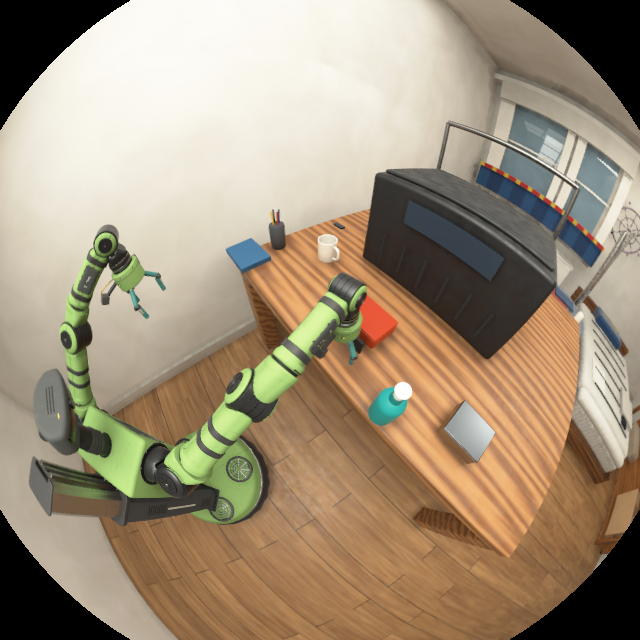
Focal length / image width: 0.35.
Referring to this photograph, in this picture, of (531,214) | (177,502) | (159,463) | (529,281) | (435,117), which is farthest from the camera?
(531,214)

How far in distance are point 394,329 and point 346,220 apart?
0.825m

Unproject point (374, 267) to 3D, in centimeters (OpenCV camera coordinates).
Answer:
(24.7, -23.8, 97.7)

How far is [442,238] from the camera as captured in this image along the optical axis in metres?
0.612

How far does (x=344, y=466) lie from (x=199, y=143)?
178.3cm

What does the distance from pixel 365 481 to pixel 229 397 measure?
111.7 cm

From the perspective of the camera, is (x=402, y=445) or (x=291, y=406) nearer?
(x=402, y=445)

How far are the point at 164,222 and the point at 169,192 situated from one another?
0.144 metres

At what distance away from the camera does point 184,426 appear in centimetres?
118.1

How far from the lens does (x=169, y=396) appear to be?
4.256ft

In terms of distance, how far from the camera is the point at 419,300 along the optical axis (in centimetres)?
85.8

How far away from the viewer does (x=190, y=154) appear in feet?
2.154

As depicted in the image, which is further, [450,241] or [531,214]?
[531,214]

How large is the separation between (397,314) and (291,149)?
0.980 m

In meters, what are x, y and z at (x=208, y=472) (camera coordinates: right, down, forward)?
(-0.235, 0.321, 0.355)

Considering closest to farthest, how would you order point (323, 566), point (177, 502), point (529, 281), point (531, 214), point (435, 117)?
1. point (529, 281)
2. point (177, 502)
3. point (323, 566)
4. point (435, 117)
5. point (531, 214)

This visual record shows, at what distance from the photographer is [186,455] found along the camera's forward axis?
1.121 feet

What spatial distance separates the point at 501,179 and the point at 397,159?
6.823ft

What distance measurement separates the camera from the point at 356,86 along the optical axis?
0.774 metres

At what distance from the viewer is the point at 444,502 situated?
1.395ft

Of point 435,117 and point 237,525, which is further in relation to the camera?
point 435,117

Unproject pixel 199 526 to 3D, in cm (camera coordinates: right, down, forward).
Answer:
(-71.5, 122.6, 78.3)

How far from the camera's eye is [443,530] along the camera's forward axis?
56.4 centimetres
